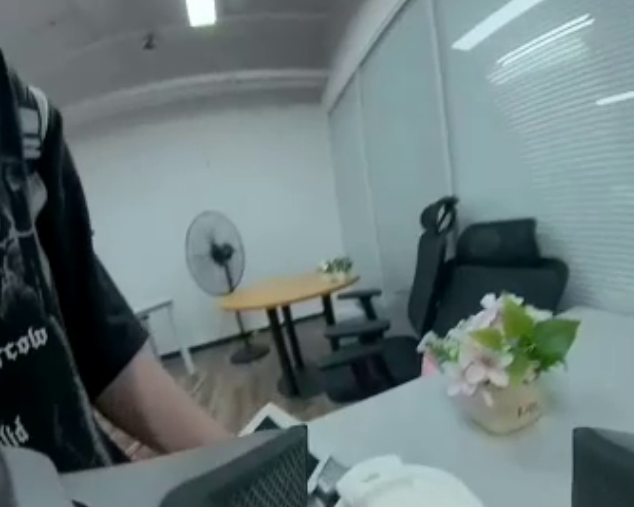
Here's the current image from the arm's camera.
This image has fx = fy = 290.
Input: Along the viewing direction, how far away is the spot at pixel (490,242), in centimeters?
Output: 91.1 centimeters.
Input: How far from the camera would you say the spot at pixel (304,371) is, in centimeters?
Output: 247.3 centimeters.
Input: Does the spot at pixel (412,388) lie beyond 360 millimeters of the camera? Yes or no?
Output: Yes.
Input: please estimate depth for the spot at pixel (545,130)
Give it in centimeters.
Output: 72.3 centimeters.
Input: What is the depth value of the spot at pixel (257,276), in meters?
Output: 3.656 meters.
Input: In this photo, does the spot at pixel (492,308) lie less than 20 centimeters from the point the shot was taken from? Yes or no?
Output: No.
